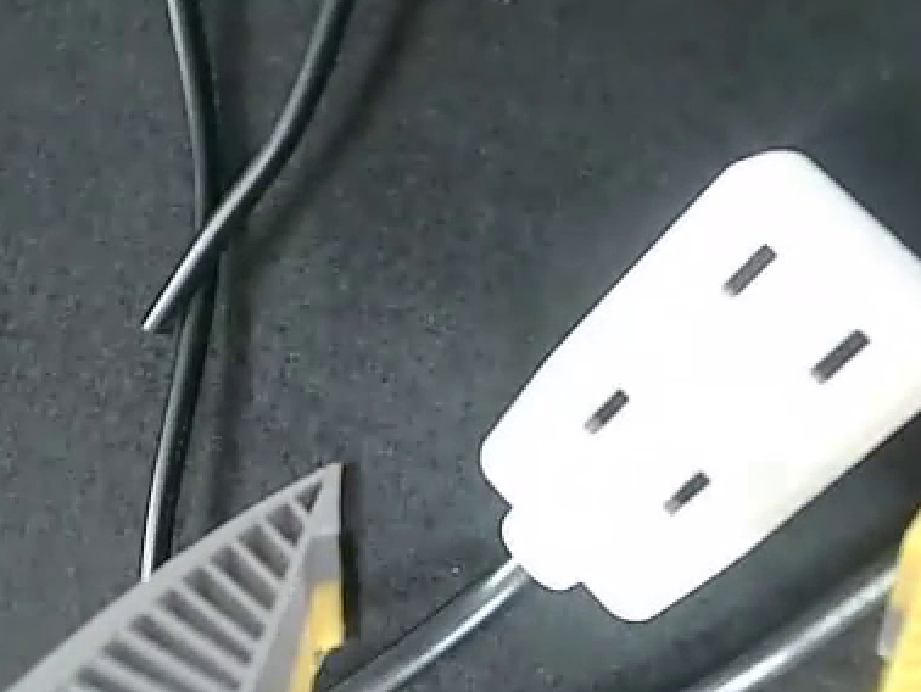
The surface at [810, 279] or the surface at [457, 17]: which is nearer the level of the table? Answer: surface at [457, 17]
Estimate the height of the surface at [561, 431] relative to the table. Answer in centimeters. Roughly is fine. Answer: 2
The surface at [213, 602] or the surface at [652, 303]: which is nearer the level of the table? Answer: surface at [652, 303]
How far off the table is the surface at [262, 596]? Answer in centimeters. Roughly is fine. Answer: 4
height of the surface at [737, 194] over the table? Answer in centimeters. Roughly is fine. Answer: 2
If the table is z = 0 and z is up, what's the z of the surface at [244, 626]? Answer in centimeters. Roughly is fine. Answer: 5
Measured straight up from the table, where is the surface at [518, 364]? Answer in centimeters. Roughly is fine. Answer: 0
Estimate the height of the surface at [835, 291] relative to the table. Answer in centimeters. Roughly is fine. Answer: 2
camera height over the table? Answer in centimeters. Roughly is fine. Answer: 13
